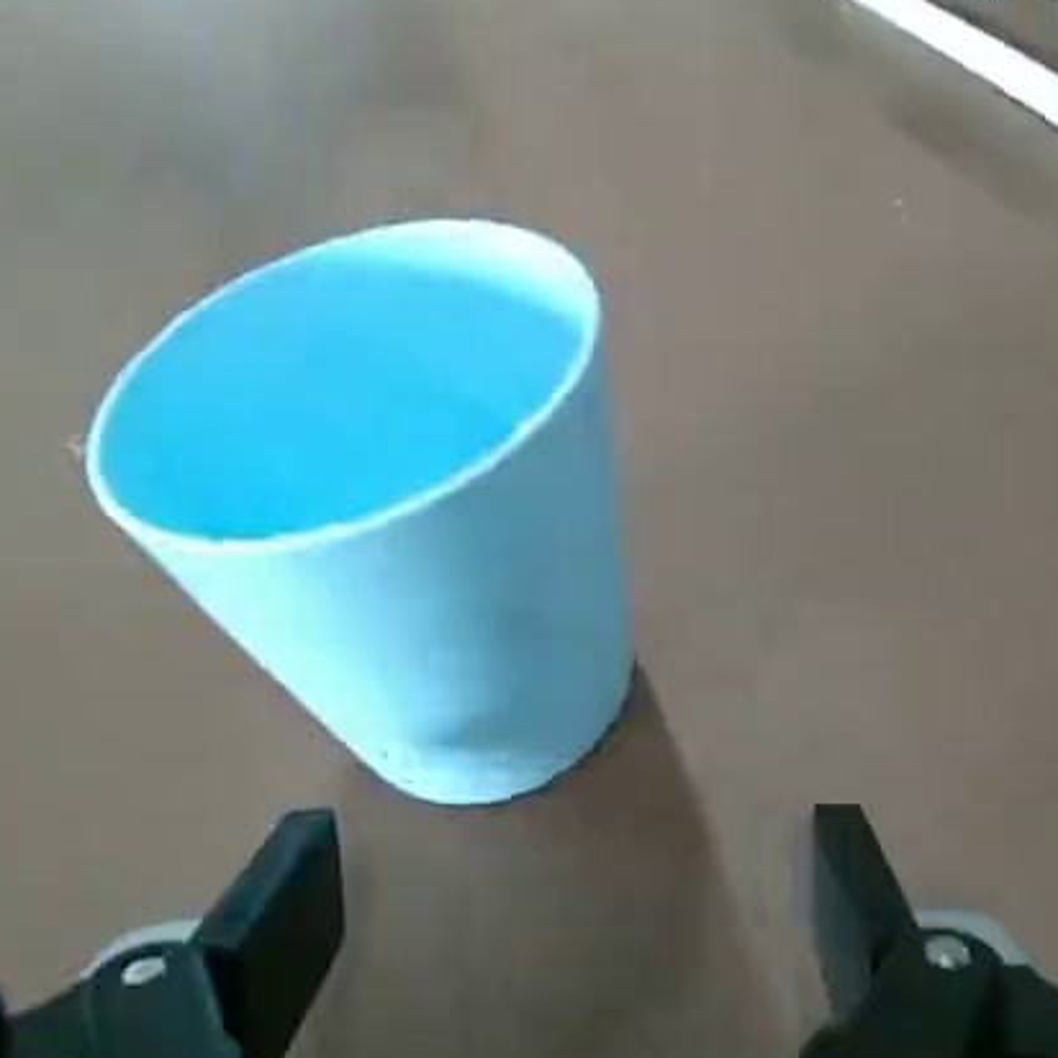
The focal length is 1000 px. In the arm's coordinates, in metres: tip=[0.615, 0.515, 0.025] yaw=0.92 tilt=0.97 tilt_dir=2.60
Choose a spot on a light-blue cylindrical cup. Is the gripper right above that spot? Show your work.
Light-blue cylindrical cup: at (417, 527)
Where the gripper would land: (605, 879)
Offset right in the image ≈ -0.007 m
Offset up in the image ≈ 0.006 m
Image right, in the arm's axes = (cos(yaw), sin(yaw)) = (cos(0.92), sin(0.92)) = (0.606, 0.796)
Image up, in the arm's axes = (-sin(yaw), cos(yaw)) = (-0.796, 0.606)
Move = offset right · image right + offset up · image up = -0.007 · (0.606, 0.796) + 0.006 · (-0.796, 0.606) = (-0.009, -0.002) m
Target = tip + move = (0.615, 0.515) + (-0.009, -0.002) = (0.606, 0.513) m
Length of the move = √((-0.009)² + (-0.002)²) = 0.009 m
Lined up (within 0.02 m)? 0.009 < 0.02, so yes
